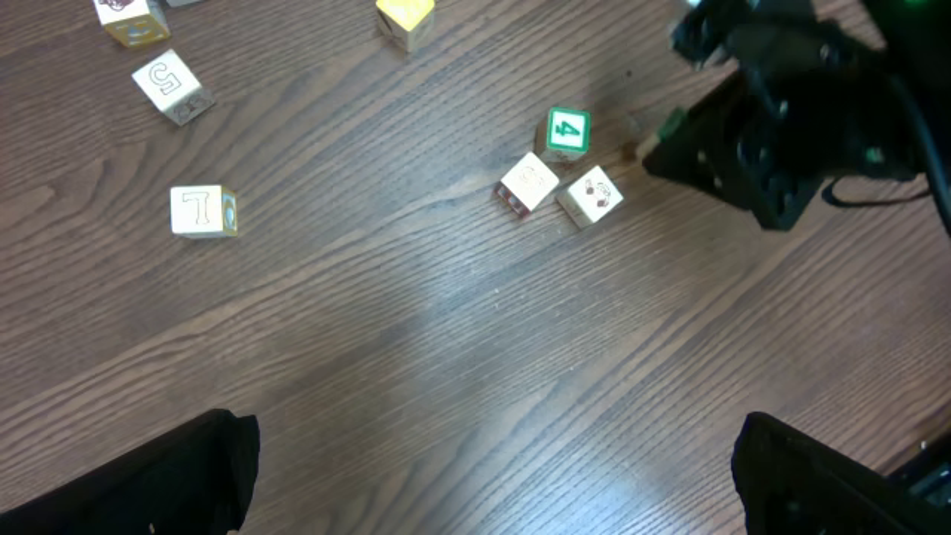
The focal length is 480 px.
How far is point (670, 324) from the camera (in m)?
0.371
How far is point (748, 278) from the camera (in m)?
0.382
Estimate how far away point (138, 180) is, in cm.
32.5
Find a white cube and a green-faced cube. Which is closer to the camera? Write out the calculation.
White cube: pixel (167, 80), depth ≈ 30.0 cm
Green-faced cube: pixel (559, 143), depth ≈ 33.4 cm
Depths: 30.0 < 33.4
Closer: white cube
